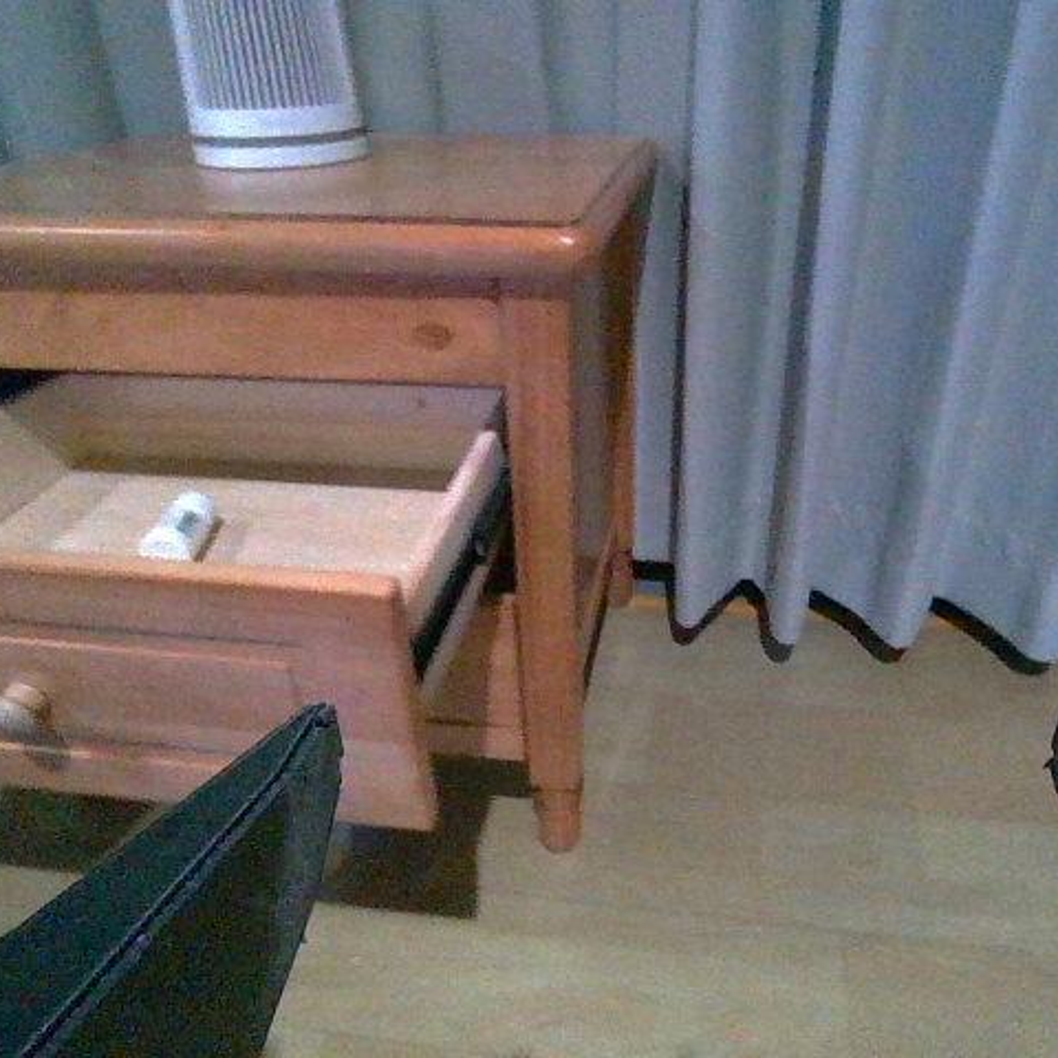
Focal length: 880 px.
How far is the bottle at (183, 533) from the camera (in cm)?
48.7
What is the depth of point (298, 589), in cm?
35.2
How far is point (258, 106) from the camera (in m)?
0.609
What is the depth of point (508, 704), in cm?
63.3
